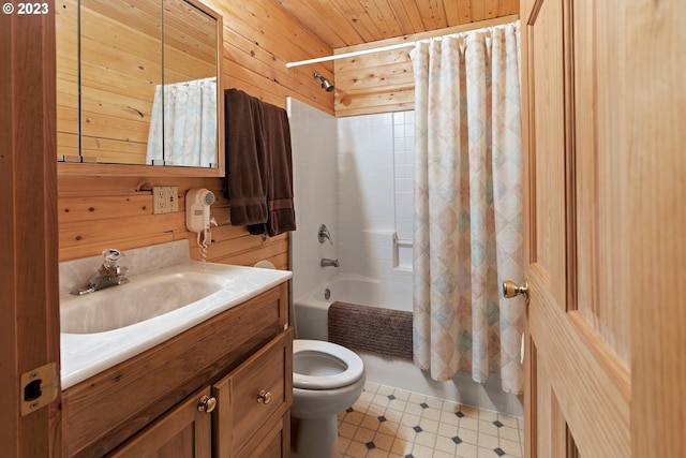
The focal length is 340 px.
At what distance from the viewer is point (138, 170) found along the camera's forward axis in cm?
113

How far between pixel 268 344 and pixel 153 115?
90 centimetres

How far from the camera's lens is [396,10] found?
2.22 m

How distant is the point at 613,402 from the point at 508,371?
162 centimetres

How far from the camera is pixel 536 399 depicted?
0.84 metres

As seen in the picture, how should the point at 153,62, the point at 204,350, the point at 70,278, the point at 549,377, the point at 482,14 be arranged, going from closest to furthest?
the point at 549,377 < the point at 204,350 < the point at 70,278 < the point at 153,62 < the point at 482,14

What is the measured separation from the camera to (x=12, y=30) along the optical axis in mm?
367

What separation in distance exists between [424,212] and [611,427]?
163 cm

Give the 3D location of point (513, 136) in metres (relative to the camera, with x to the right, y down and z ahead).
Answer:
(0.87, -0.47, 1.75)

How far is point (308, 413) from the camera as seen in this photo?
141 centimetres

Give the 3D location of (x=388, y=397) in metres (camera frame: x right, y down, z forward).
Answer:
(0.27, 0.99, 2.03)

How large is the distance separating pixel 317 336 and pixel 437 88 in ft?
5.37

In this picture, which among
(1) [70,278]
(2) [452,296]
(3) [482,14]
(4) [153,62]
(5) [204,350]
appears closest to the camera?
(5) [204,350]

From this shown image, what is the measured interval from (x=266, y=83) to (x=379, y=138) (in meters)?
1.07

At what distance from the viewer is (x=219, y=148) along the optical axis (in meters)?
1.47

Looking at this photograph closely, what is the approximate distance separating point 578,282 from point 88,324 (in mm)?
1185

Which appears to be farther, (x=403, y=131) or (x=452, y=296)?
(x=403, y=131)

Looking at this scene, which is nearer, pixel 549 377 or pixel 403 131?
pixel 549 377

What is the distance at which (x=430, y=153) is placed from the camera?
1942 millimetres

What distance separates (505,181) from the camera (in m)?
1.78

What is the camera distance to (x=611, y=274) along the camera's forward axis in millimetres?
406

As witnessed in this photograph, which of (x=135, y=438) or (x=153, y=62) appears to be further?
(x=153, y=62)

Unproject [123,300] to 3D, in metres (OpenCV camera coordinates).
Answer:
(-0.68, 0.22, 1.07)
